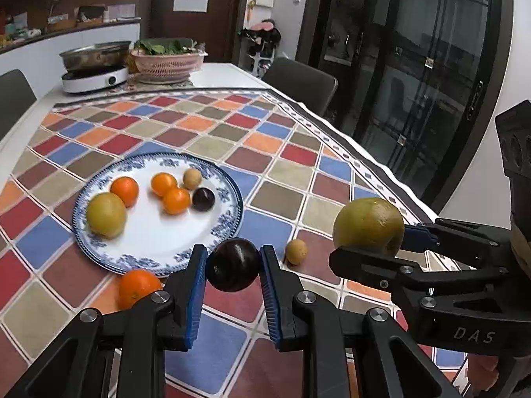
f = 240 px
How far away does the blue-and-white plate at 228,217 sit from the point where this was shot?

28.6 cm

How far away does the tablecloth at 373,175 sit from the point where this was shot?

43.6 cm

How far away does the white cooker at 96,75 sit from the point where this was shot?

60.1 cm

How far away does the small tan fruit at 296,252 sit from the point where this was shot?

24.6 cm

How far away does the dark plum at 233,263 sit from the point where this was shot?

10.6 cm

